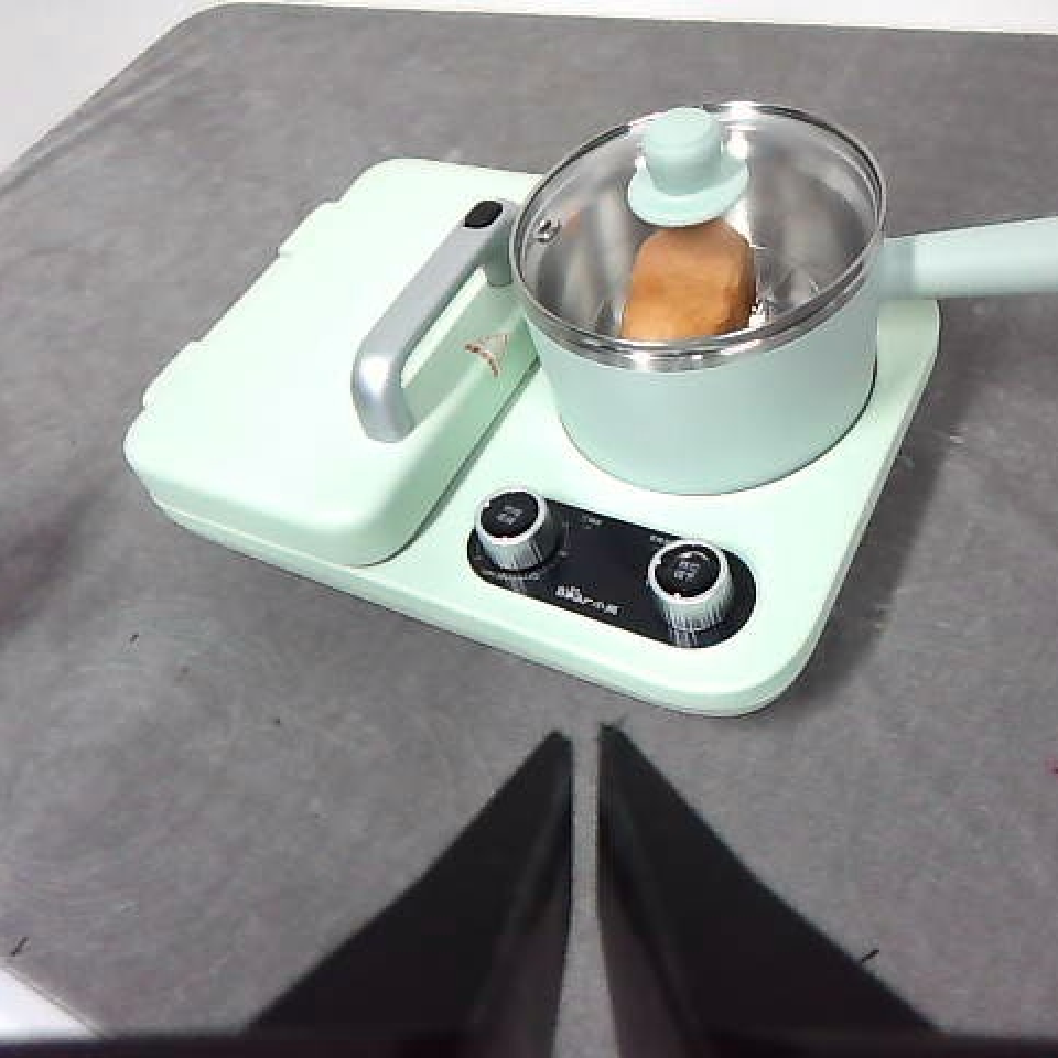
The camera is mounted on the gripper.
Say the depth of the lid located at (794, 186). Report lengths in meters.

0.433 meters

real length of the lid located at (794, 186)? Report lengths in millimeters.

153 millimeters

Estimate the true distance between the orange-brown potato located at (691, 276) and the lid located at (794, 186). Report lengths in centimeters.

7.1 centimeters

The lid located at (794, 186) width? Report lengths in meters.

0.099 meters

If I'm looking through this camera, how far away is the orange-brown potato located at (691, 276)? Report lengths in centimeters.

40.7 centimeters

